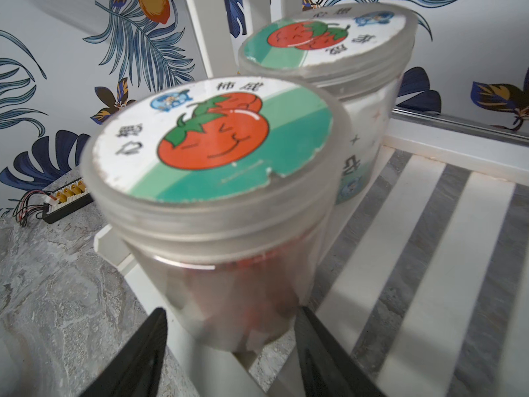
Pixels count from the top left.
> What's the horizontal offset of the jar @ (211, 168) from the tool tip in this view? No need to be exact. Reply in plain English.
Best guess: 7 mm to the left.
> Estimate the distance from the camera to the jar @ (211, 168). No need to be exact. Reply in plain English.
Depth: 63 mm.
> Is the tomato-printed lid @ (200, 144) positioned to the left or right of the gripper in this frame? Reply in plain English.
My answer: left.
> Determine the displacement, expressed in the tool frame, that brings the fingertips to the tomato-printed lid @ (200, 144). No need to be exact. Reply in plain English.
Move 11 mm to the left, 69 mm up and 8 mm forward.
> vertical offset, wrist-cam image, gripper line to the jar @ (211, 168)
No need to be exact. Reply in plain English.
Offset is 66 mm up.
